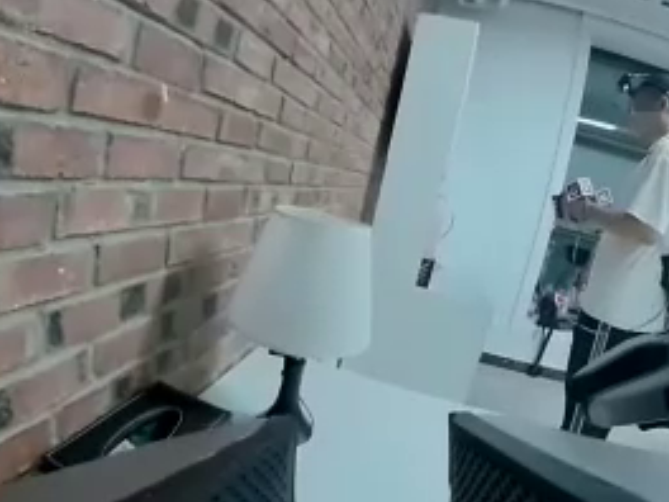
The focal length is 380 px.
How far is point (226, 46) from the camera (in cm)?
48.9
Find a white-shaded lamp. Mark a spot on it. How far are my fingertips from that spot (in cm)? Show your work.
Where the fingertips would meet: at (392, 405), depth ≈ 11.0 cm
White-shaded lamp: at (302, 302), depth ≈ 47.8 cm
Forward = object depth − fingertip depth = 47.8 − 11.0 = 36.8 cm
Right of the fingertips ≈ -8.9 cm
Down from the fingertips ≈ 3.9 cm
Straight-line distance = √(forward² + right² + down²) = √(36.8² + (-8.9)² + 3.9²) = 38.1 cm
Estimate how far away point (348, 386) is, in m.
0.786
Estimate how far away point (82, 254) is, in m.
0.341
